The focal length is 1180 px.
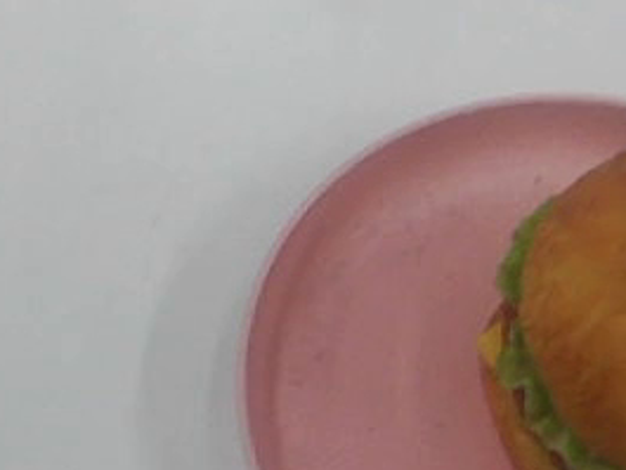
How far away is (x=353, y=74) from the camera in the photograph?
452mm

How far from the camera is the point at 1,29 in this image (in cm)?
46.7

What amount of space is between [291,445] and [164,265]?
8.1 cm

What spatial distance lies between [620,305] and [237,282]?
0.15 meters

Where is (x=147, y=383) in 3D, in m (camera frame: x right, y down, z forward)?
(-0.054, 0.049, 0.385)

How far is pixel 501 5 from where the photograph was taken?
18.51 inches

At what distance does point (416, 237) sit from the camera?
0.41 meters

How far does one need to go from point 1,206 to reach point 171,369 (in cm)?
9.2

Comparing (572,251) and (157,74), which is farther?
(157,74)

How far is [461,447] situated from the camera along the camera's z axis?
1.209ft

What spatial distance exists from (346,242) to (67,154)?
0.11m

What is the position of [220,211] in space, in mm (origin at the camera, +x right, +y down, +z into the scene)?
(-33, -8, 420)

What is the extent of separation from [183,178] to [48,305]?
2.68 inches

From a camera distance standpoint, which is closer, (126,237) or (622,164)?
(622,164)

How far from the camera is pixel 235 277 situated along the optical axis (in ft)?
1.33

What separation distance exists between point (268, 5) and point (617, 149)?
150mm

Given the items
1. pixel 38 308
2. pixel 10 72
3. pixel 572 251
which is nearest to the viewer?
pixel 572 251

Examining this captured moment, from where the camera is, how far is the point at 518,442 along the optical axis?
34.5 cm

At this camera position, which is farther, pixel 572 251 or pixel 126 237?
pixel 126 237

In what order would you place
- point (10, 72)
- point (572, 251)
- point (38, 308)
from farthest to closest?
point (10, 72), point (38, 308), point (572, 251)

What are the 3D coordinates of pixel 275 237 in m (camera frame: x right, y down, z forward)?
(-0.013, 0.001, 0.414)

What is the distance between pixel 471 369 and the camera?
38.2cm

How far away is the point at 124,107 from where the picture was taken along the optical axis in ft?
1.46
